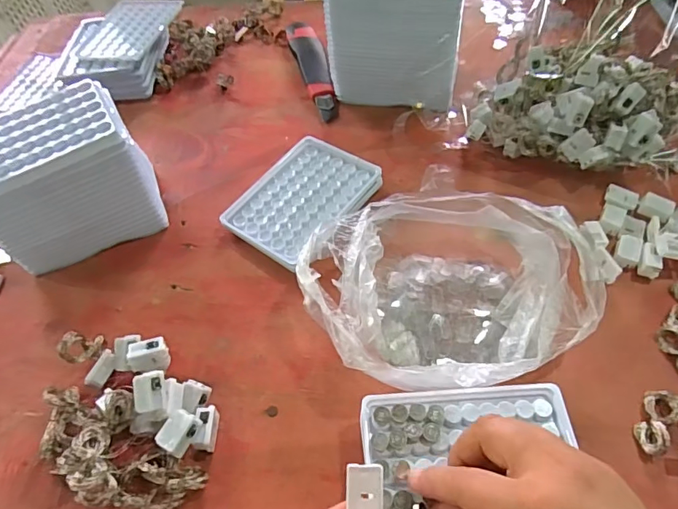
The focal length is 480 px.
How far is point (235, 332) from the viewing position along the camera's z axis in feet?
1.294

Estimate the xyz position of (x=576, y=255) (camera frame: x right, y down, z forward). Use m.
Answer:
(0.173, 0.001, 0.352)

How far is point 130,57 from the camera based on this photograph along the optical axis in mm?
554

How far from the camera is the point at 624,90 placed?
434mm

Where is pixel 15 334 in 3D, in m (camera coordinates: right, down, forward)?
(-0.270, 0.067, 0.403)

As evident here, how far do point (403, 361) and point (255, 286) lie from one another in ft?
0.467

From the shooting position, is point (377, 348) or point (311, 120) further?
point (311, 120)

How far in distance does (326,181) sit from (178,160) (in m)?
0.172

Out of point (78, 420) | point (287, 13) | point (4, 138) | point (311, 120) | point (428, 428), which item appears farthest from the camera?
point (287, 13)

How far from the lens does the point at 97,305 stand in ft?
1.366

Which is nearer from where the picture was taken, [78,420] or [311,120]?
[78,420]

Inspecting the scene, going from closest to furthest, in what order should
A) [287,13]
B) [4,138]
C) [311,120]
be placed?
1. [4,138]
2. [311,120]
3. [287,13]

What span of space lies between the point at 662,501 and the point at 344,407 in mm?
212

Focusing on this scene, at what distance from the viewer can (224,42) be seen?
0.623m

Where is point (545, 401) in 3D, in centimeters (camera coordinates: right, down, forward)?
(13.5, 9.6, 31.5)

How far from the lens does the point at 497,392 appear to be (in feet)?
1.064

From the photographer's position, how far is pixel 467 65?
579mm

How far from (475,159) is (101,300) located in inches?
14.78

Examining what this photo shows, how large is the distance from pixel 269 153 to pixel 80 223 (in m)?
0.192

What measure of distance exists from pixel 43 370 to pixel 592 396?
1.365ft

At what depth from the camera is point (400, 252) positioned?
418 millimetres

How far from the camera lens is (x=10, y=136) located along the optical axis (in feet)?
1.307
